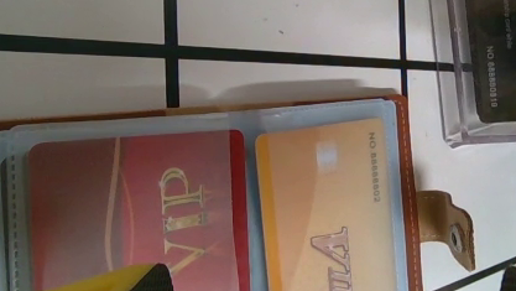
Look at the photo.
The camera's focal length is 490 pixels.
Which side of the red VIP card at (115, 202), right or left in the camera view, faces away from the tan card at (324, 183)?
Left
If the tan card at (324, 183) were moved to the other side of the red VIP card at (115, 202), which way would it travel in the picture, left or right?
Left
